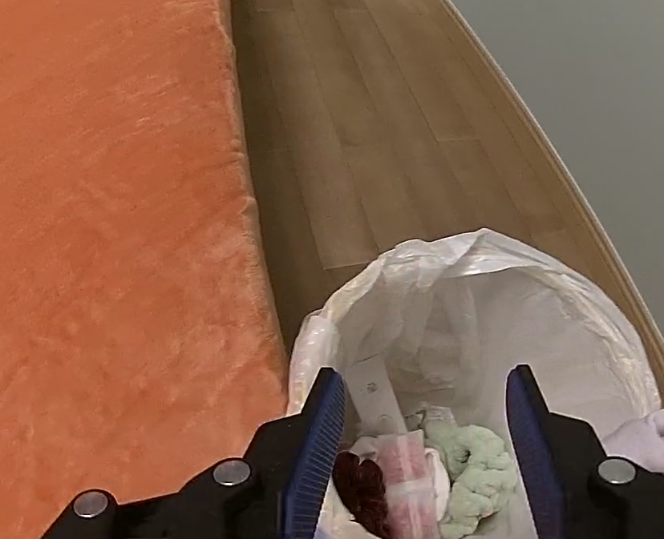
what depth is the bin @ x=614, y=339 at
32.0 cm
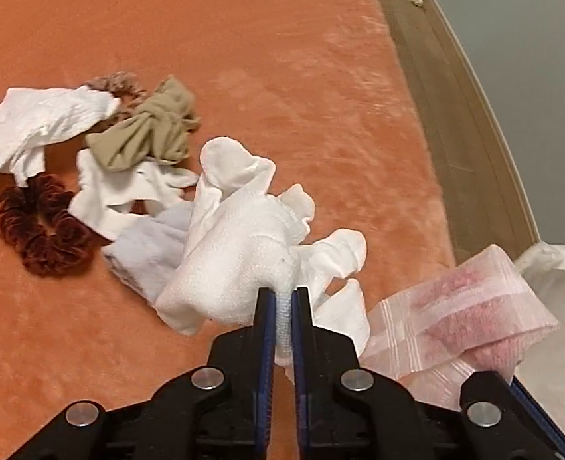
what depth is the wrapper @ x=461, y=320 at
14.1 cm
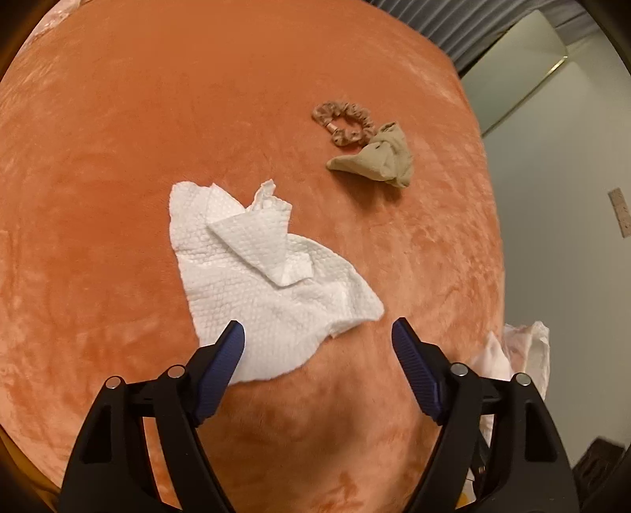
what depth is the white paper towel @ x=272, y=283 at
16.4 cm
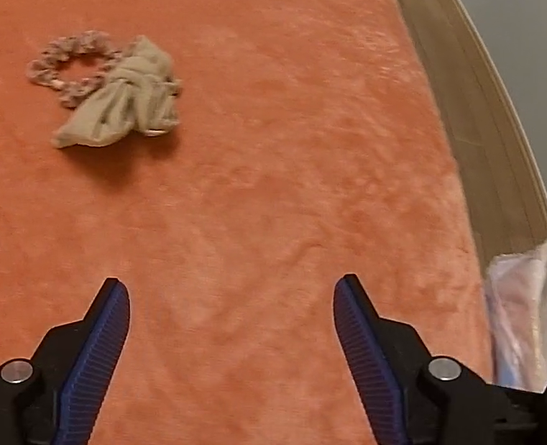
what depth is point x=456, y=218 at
37.7 cm
